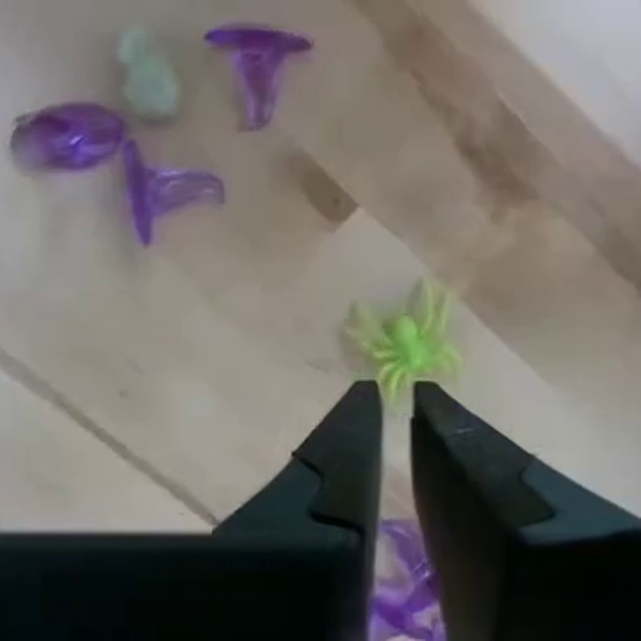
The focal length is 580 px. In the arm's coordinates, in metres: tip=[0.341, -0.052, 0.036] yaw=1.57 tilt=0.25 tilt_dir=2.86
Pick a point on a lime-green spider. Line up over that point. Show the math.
Lime-green spider: at (403, 339)
Where the gripper would land: (380, 368)
Error right in the image: about 0.006 m
Error up in the image: about 0.007 m
Image right, in the arm's axes = (cos(yaw), sin(yaw)) = (cos(1.57), sin(1.57)) = (0.001, 1.000)
Image up, in the arm's axes = (-sin(yaw), cos(yaw)) = (-1.000, 0.001)
Move = error right * image right + error up * image up = 0.006 * (0.001, 1.000) + 0.007 * (-1.000, 0.001) = (-0.007, 0.006) m
Goal = tip + move = (0.341, -0.052) + (-0.007, 0.006) = (0.334, -0.046) m
Distance to move = sqrt((-0.007)^2 + 0.006^2) = 0.009 m
Lined up to begin with (within 0.02 m)? 0.009 < 0.02, so yes
